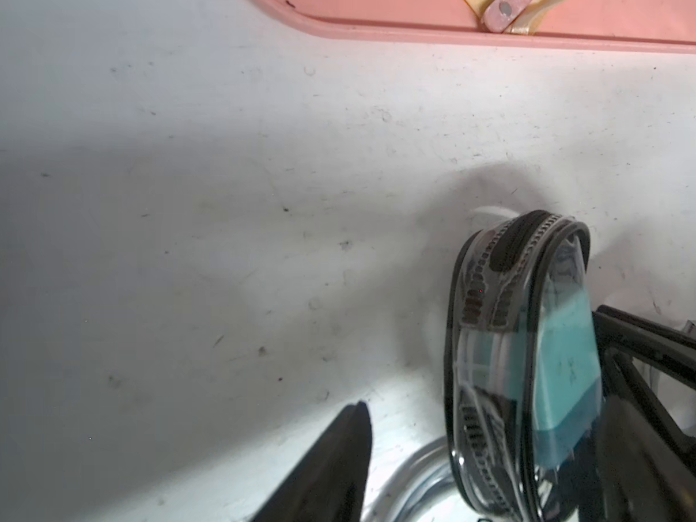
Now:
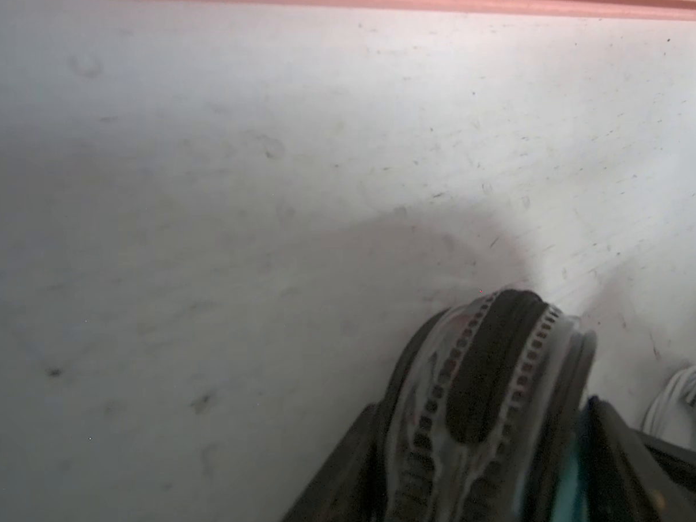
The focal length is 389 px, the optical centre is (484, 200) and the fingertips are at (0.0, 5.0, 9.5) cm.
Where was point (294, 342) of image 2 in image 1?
[392, 223]
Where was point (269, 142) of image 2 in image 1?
[384, 113]
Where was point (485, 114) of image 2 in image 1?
[508, 109]
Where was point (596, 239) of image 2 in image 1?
[595, 204]
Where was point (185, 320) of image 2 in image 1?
[341, 198]
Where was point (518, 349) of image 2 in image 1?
[533, 230]
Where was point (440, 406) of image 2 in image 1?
[487, 260]
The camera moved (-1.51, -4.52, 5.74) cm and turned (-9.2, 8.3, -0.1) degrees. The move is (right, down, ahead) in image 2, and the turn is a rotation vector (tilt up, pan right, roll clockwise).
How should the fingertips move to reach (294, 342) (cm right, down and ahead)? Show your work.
In image 1: (392, 223)
Lens distortion: small
Without the rotation = (392, 223) rotated by (9.2, -8.3, 0.1) degrees = (329, 160)
Disparity in y = 160 - 342 = -182 px
Pixels from centre = 160 - 200 = -40 px
Depth = (focal length * move down - pixels from centre * move ahead) / disparity = (389 * (-4.52) - (-40) * 5.74) / (-182) = (-1758.28 - (-229.6)) / (-182) = -1528.68 / (-182) = 8.4 cm
Right of the camera ≈ -4.1 cm
Down from the camera ≈ 2.9 cm
From the fingertips = (right, down, depth) - fingertips = (-4.1, 2.9, 8.4) - (0.0, 5.0, 9.5) = (-4.1, -2.1, -1.1) cm
Between the fingers? no
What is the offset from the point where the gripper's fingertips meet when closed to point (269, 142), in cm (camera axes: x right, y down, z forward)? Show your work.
In image 1: (384, 113)
Lens distortion: small, but non-square pixels can throw off triangulation
Depth by eye ≈ 8.4 cm
Right of the camera = (x - centre x) * depth / focal length = (269 - 484) * 8.4 / 389 = -4.6 cm
Down from the camera = (y - centre y) * depth / focal length = (142 - 200) * 8.4 / 389 = -1.3 cm
From the fingertips = (right, down, depth) - fingertips = (-4.6, -1.3, 8.4) - (0.0, 5.0, 9.5) = (-4.6, -6.3, -1.1) cm
Between the fingers? no
